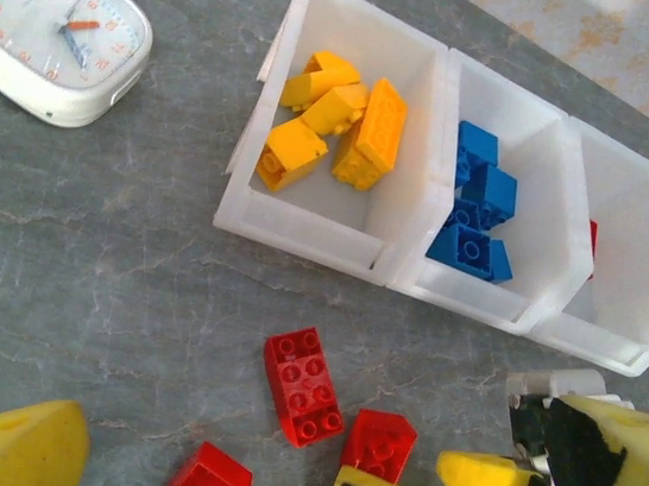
Question: Tell which is farther away: the surface at (414,386) or the white clock at pixel (51,35).
Answer: the surface at (414,386)

Question: Find the distance between the white clock at pixel (51,35) and the surface at (436,246).
Answer: ~28.0 cm

Question: Estimate the camera's range to the surface at (533,433).
Answer: ~19.0 cm

Question: Of the surface at (459,382) and the surface at (600,102), which sits deeper in the scene?
Answer: the surface at (600,102)

Question: Can you measure the surface at (474,468) to the surface at (533,433)?
Answer: ~9.9 cm

Question: closer to camera: the surface at (436,246) or the surface at (474,468)?
Answer: the surface at (474,468)

Question: How far does the surface at (156,49) sit from the surface at (600,102)?
Answer: ~52.9 cm

